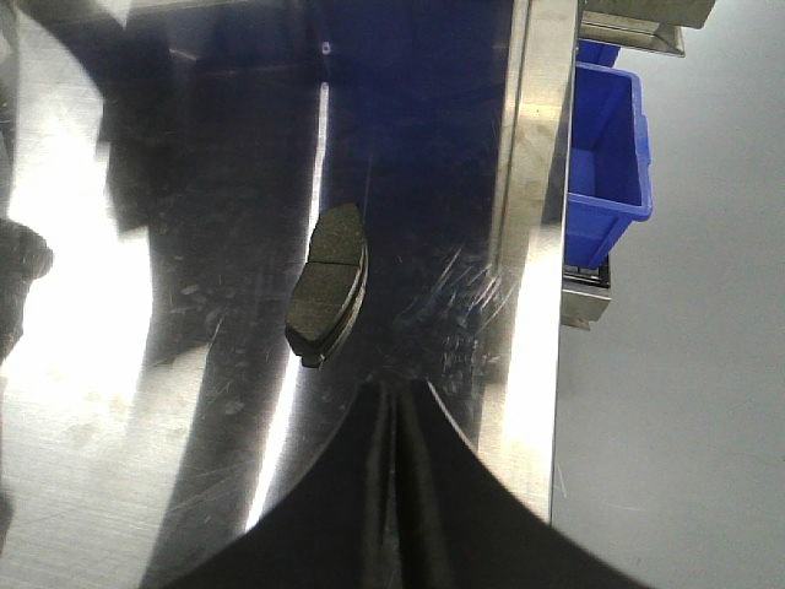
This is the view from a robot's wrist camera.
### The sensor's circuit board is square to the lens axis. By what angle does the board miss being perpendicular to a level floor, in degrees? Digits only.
56

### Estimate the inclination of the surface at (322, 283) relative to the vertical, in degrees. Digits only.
89

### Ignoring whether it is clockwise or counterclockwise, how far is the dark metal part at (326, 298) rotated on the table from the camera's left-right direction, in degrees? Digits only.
79

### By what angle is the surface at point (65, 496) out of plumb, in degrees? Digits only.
90

